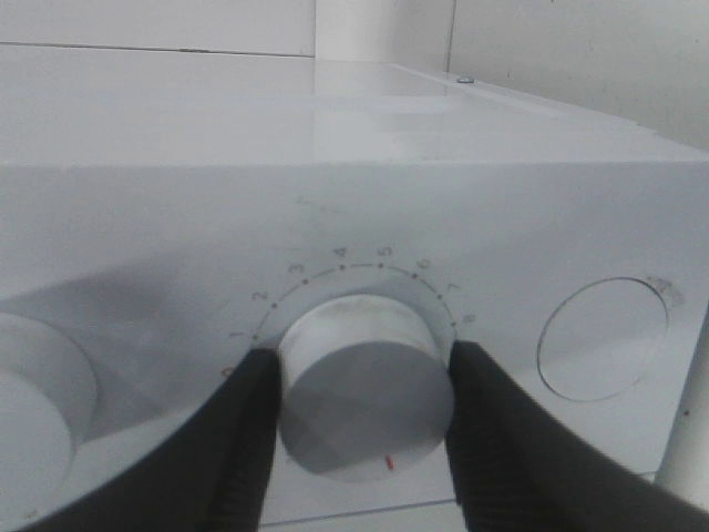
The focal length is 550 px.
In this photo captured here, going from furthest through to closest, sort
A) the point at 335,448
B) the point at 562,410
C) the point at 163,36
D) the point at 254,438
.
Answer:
the point at 163,36 → the point at 562,410 → the point at 335,448 → the point at 254,438

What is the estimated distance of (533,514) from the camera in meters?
0.067

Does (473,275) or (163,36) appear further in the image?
(163,36)

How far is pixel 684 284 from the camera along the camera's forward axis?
0.424 feet

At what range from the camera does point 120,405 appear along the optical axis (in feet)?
0.381

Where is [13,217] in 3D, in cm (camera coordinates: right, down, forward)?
(-6.3, -0.5, 10.3)

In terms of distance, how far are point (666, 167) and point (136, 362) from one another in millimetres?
119

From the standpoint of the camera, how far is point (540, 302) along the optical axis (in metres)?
0.124

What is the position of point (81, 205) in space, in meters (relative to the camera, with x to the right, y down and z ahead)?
(-0.051, -0.008, 0.104)

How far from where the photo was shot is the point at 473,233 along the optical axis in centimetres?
11.5

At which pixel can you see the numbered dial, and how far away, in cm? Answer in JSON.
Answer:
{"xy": [360, 416], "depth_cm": 10.8}

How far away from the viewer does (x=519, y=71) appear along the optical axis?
0.897 ft

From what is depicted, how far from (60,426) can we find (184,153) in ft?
0.184

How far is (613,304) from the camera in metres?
0.128

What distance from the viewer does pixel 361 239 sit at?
0.111 metres

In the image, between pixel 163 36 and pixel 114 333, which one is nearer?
pixel 114 333

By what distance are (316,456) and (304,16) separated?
72.0 cm

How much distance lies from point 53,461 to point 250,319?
45mm
